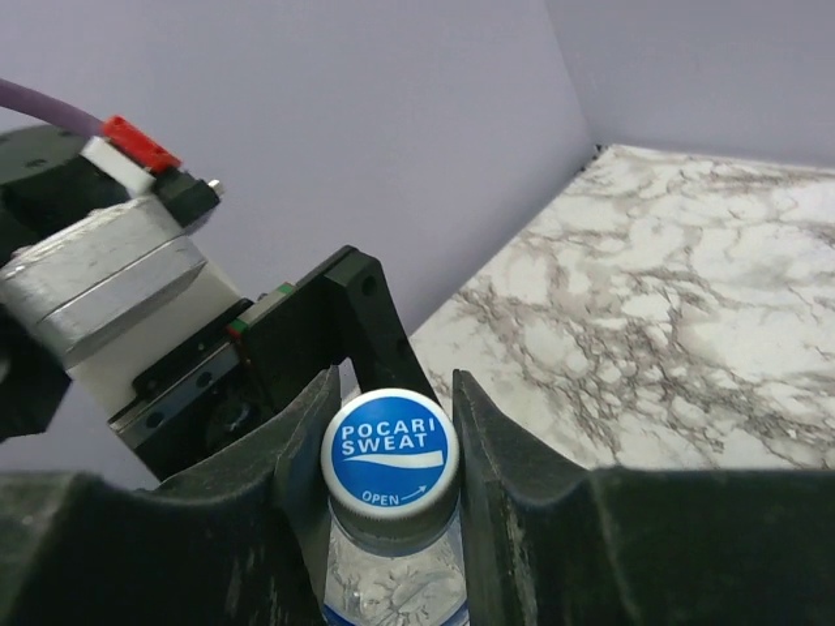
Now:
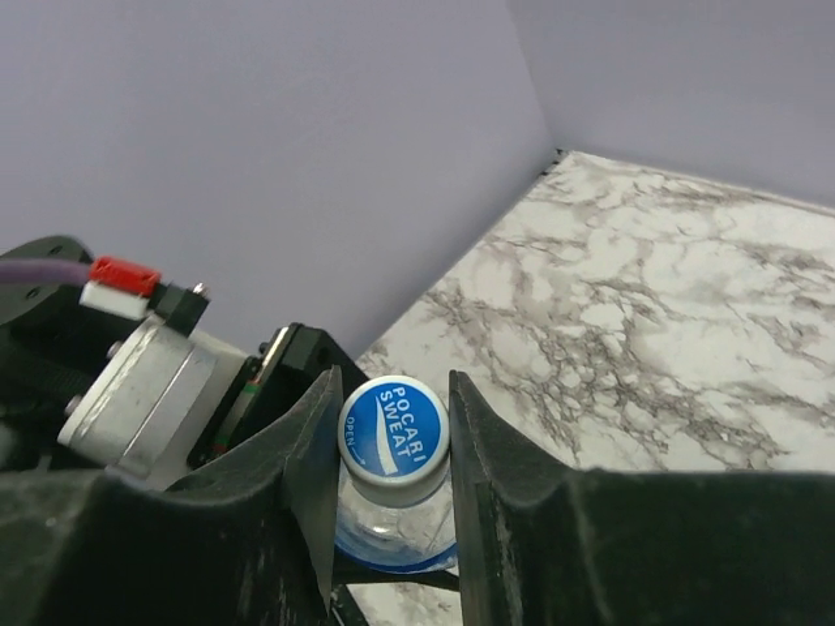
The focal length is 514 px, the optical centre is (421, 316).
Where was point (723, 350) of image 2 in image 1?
[787, 337]
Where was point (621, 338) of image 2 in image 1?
[667, 329]
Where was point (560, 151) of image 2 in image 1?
[599, 147]
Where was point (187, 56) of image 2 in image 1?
[210, 40]
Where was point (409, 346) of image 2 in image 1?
[436, 345]
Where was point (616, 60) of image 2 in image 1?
[656, 38]
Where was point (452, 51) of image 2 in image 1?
[481, 39]
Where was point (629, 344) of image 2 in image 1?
[676, 336]
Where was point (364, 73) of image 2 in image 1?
[390, 61]
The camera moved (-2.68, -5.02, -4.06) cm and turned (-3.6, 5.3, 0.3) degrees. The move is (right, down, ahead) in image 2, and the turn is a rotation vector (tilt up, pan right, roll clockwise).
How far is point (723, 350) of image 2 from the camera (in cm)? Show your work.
Match in image 1: (787, 337)
Lens distortion: small
With the camera's turn undone = (787, 337) rotated by (3.6, -5.3, -0.3) degrees = (719, 303)
Parallax in y = 303 - 350 = -47 px
Pixels from centre = 303 - 316 = -13 px
Depth = (focal length * move down - pixels from centre * move ahead) / parallax = (514 * (-5.02) - (-13) * (-4.06)) / (-47) = (-2580.28 - 52.78) / (-47) = -2633.06 / (-47) = 56.0 cm
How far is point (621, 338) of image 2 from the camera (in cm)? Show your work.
Match in image 1: (667, 329)
Lens distortion: small
With the camera's turn undone = (667, 329) rotated by (3.6, -5.3, -0.3) degrees = (611, 296)
Parallax in y = 296 - 338 = -42 px
Pixels from centre = 296 - 316 = -20 px
Depth = (focal length * move down - pixels from centre * move ahead) / parallax = (514 * (-5.02) - (-20) * (-4.06)) / (-42) = (-2580.28 - 81.2) / (-42) = -2661.48 / (-42) = 63.4 cm
